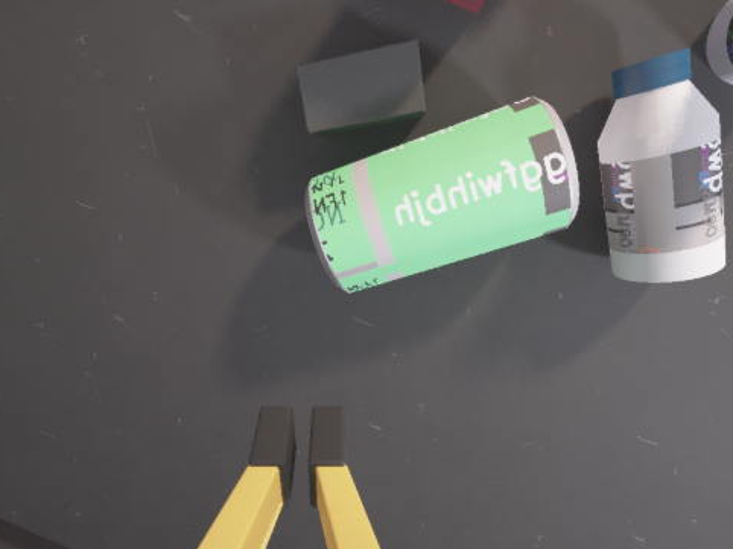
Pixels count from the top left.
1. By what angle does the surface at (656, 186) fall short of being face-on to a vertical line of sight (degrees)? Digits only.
28
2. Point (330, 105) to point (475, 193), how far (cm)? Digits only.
8.8
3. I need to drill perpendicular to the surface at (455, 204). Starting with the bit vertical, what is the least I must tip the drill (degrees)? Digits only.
0
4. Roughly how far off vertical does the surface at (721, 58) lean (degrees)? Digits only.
0
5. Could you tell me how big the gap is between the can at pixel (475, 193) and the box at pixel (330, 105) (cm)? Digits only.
1.1
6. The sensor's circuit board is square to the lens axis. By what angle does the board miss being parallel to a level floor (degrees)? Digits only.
17
